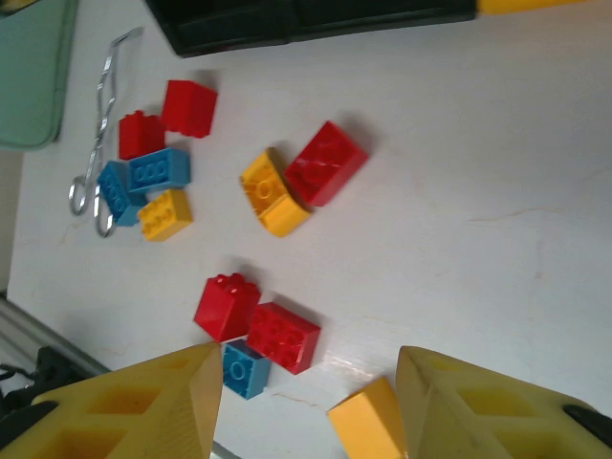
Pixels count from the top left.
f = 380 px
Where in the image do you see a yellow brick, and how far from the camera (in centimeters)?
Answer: column 368, row 421, 21.2 centimeters
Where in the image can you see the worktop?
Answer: column 497, row 191
